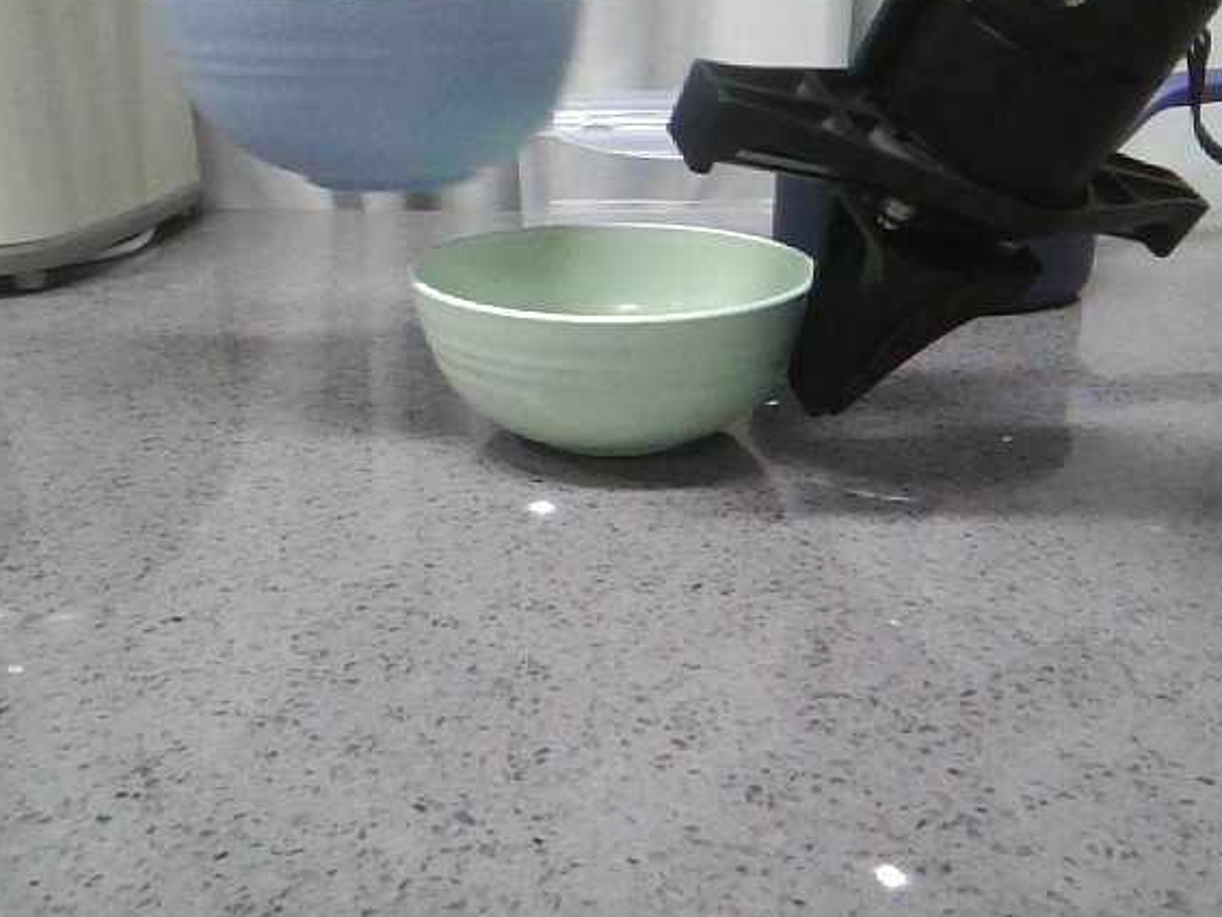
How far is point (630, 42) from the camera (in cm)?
73.5
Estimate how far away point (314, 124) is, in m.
0.30
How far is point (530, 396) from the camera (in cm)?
30.8
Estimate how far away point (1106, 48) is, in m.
0.23
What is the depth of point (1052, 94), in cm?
23.7
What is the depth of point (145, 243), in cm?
62.6
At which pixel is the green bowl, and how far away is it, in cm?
(598, 338), 29.1 cm
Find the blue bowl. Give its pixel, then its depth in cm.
(353, 89), 29.4 cm
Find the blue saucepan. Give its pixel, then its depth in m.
(803, 217), 0.517 m
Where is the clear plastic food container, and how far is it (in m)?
(598, 165), 0.750 m
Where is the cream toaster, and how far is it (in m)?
(59, 128), 0.517 m
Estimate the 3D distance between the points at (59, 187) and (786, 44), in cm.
46.3
